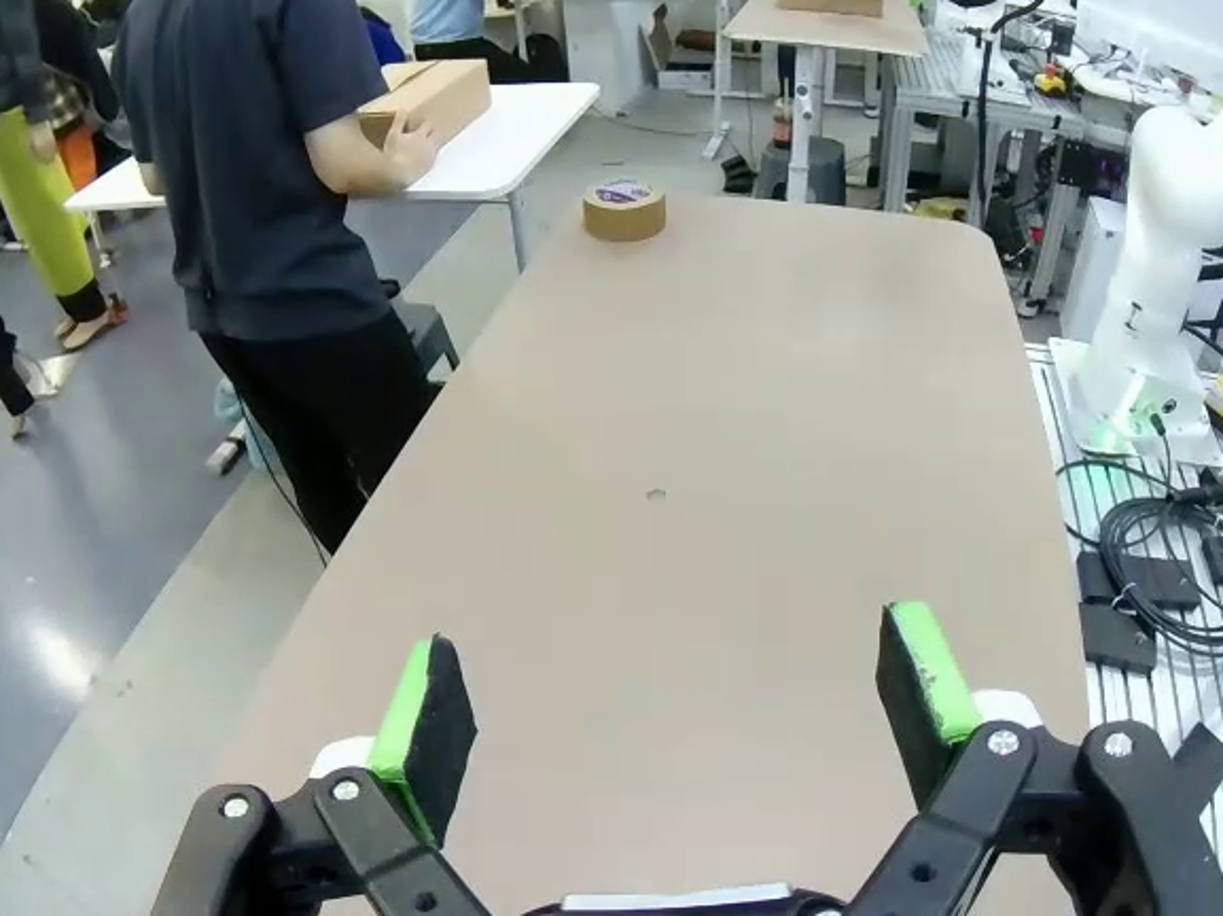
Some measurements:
- measured depth of the tape roll: 93.8 cm
- grip width for the tape roll: 10.4 cm
